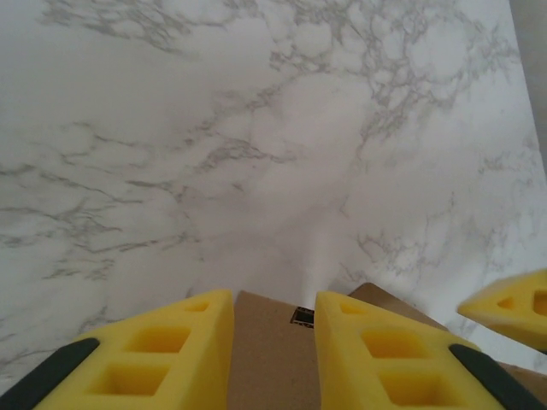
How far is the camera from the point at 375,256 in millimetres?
251

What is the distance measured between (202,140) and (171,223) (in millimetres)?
47

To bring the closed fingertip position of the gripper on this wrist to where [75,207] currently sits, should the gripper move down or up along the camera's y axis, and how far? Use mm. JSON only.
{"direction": "up", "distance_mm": 28}

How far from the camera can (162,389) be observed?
5.1 cm

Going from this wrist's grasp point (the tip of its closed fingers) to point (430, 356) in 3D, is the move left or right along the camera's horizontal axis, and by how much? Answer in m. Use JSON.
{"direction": "right", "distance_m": 0.027}

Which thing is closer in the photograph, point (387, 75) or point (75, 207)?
point (75, 207)

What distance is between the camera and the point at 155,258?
0.16 m

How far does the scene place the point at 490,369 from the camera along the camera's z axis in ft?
0.18

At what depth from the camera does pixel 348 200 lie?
238 mm

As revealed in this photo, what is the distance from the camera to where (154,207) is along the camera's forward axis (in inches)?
6.30

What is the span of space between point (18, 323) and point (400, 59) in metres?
0.32

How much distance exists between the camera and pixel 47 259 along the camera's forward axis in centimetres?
13.4

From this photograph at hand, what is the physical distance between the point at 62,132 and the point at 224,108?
0.08 m

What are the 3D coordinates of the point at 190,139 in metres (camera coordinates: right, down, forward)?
(-0.042, -0.033, 0.173)

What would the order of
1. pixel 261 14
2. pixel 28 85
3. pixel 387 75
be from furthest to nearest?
pixel 387 75
pixel 261 14
pixel 28 85

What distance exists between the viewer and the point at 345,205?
0.24 metres

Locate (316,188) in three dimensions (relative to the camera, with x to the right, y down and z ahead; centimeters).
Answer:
(2.9, -1.0, 22.1)

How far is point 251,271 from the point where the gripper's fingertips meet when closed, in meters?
0.10

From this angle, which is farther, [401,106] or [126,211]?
[401,106]

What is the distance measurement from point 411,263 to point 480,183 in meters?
0.16

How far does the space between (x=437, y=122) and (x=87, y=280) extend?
0.31 meters

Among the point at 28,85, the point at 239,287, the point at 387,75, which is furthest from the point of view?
the point at 387,75

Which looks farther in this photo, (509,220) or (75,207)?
(509,220)

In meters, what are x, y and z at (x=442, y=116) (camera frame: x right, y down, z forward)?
(0.165, -0.085, 0.323)

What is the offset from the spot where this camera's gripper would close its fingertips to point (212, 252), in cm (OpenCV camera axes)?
(-3.2, -0.4, 8.0)

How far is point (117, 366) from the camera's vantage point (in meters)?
0.06

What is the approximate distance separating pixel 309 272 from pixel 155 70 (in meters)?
0.14
